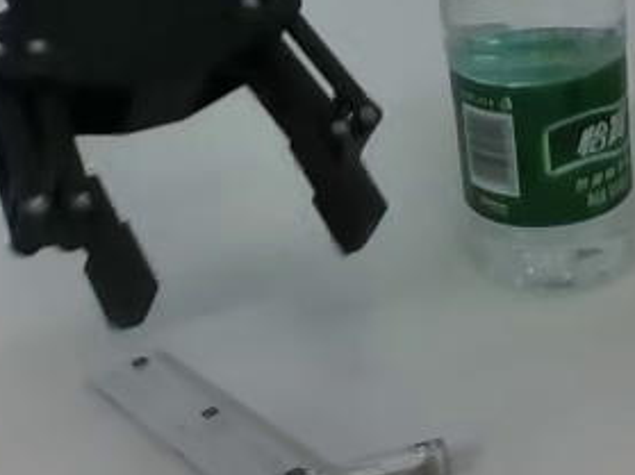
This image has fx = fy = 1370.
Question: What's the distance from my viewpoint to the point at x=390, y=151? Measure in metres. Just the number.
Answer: 0.588

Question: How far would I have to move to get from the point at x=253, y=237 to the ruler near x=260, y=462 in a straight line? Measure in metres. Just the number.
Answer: 0.140

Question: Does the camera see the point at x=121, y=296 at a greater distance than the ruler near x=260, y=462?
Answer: no

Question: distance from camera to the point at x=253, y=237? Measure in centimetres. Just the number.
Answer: 54.2

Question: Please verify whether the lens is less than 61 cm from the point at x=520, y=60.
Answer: yes

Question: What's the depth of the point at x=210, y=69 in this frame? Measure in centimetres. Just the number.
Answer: 35.3

